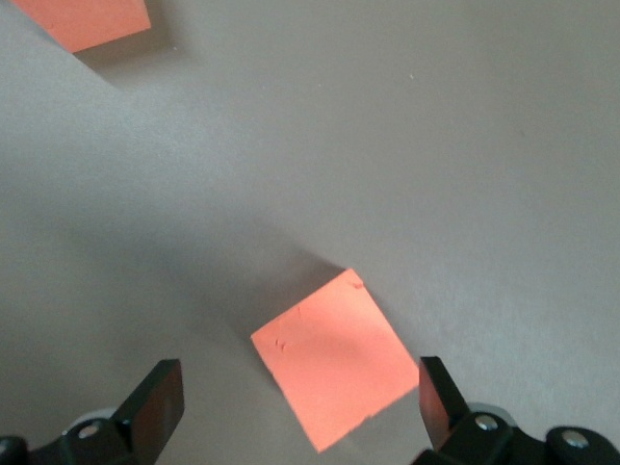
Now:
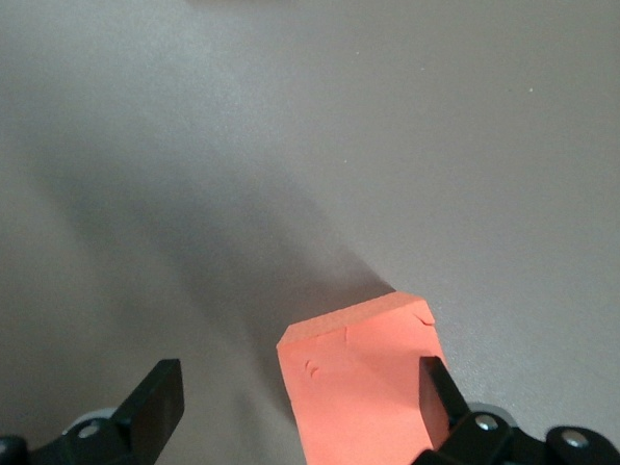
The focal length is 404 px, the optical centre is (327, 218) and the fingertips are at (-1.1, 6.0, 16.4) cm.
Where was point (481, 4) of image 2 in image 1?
[353, 18]
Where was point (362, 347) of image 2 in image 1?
[315, 318]
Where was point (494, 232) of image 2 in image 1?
[413, 199]
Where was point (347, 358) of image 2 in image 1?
[305, 329]
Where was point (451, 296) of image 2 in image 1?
[394, 261]
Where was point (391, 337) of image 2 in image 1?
[337, 305]
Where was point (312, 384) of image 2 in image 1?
[284, 356]
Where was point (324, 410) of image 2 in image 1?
[298, 373]
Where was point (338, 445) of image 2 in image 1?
[316, 396]
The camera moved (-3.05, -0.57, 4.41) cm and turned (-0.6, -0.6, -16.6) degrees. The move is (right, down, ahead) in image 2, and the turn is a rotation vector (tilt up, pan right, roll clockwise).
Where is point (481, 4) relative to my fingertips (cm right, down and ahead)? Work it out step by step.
In image 1: (353, 18)
Lens distortion: small
Corrected for the turn = (353, 18) rotated by (0.6, 0.6, 16.6) degrees = (414, 29)
Disparity in x = 414 - 481 = -67 px
Pixels from centre = 414 - 327 = 87 px
Depth = (focal length × move right - pixels from centre × move ahead) / disparity = (404 × (-3.05) - 87 × 4.41) / (-67) = (-1232.2 - 383.67) / (-67) = -1615.87 / (-67) = 24.1 cm
Right of the camera = (x - centre x) × depth / focal length = (481 - 327) × 24.1 / 404 = 9.2 cm
Down from the camera = (y - centre y) × depth / focal length = (4 - 218) × 24.1 / 404 = -12.8 cm
Offset = (right, down, depth) - fingertips = (9.2, -12.8, 24.1) - (-1.1, 6.0, 16.4) = (10.3, -18.8, 7.7) cm
Would closing now pinch that exact spot? no
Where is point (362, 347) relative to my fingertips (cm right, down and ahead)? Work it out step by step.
In image 1: (315, 318)
Lens distortion: small
Corrected for the turn = (315, 318) rotated by (0.6, 0.6, 16.6) degrees = (292, 307)
Disparity in x = 292 - 362 = -70 px
Pixels from centre = 292 - 327 = -35 px
Depth = (focal length × move right - pixels from centre × move ahead) / disparity = (404 × (-3.05) - (-35) × 4.41) / (-70) = (-1232.2 - (-154.35)) / (-70) = -1077.85 / (-70) = 15.4 cm
Right of the camera = (x - centre x) × depth / focal length = (362 - 327) × 15.4 / 404 = 1.3 cm
Down from the camera = (y - centre y) × depth / focal length = (347 - 218) × 15.4 / 404 = 4.9 cm
Offset = (right, down, depth) - fingertips = (1.3, 4.9, 15.4) - (-1.1, 6.0, 16.4) = (2.4, -1.1, -1.0) cm
Would closing now pinch that exact spot? maybe
